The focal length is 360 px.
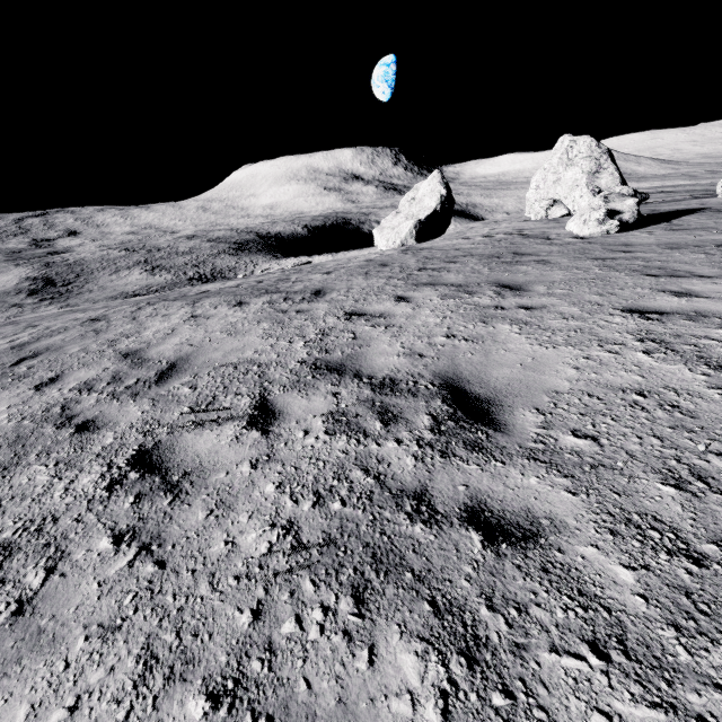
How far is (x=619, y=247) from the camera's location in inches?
356

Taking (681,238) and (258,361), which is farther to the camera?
(681,238)

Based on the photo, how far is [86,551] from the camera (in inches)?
89.4

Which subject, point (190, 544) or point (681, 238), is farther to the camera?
point (681, 238)

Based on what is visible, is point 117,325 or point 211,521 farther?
point 117,325

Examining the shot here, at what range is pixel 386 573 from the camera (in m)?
1.87

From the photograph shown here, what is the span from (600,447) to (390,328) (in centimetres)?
334

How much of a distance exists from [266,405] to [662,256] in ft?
27.8

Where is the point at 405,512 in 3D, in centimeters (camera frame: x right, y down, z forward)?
(27, 93, 222)

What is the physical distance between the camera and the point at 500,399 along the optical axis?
3.25m

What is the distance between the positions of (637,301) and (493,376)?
9.70 ft

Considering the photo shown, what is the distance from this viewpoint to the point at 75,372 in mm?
5648

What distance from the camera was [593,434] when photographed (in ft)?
8.65

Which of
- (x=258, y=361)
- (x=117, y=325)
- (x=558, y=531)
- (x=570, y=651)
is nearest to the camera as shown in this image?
(x=570, y=651)

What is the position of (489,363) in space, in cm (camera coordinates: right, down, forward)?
(139, 3, 392)

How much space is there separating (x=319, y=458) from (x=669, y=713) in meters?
2.15

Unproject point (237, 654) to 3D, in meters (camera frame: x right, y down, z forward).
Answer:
(-0.55, 1.31, 1.60)

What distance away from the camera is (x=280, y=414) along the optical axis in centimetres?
355

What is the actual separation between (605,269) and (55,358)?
10500mm

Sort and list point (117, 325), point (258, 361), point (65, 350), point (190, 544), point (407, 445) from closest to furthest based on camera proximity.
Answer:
point (190, 544) < point (407, 445) < point (258, 361) < point (65, 350) < point (117, 325)

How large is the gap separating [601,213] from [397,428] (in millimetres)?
11857

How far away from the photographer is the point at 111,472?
3.03m

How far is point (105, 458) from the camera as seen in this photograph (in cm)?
323
